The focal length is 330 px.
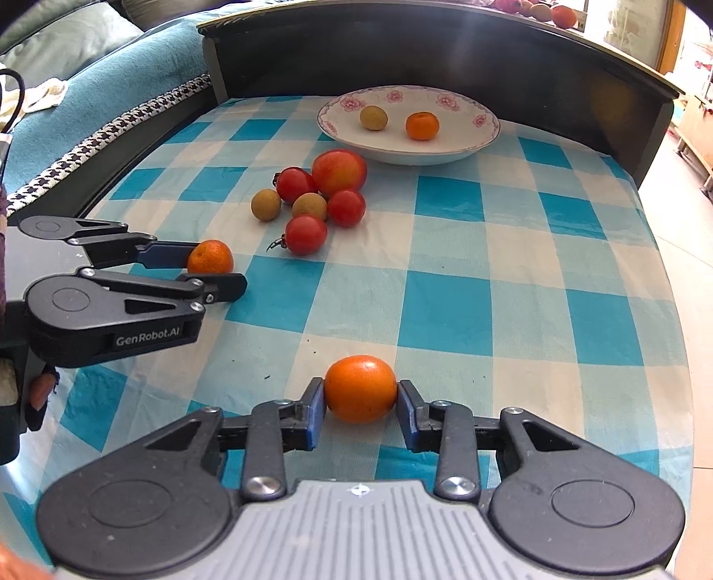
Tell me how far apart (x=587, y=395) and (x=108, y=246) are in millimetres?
299

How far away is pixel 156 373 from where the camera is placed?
7.34 inches

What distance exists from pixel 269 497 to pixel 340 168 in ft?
0.761

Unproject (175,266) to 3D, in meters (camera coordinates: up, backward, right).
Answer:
(0.031, -0.206, -0.129)

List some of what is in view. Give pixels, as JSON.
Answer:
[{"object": "teal blanket", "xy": [112, 88]}]

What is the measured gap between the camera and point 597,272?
206 mm

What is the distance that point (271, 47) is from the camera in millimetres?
340

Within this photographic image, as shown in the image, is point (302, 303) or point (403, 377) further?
point (302, 303)

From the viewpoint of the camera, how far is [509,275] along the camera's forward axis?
21.3cm

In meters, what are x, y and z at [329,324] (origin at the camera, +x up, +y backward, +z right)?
(-0.009, -0.203, -0.019)

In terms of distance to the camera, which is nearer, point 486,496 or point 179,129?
point 486,496

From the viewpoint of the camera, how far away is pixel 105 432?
0.532ft

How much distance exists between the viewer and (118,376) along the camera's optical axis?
18.4cm

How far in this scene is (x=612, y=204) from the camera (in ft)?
0.813

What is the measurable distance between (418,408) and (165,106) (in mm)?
534

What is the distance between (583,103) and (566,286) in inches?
10.61

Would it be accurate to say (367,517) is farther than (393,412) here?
No

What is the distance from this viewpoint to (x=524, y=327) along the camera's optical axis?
18.9 centimetres
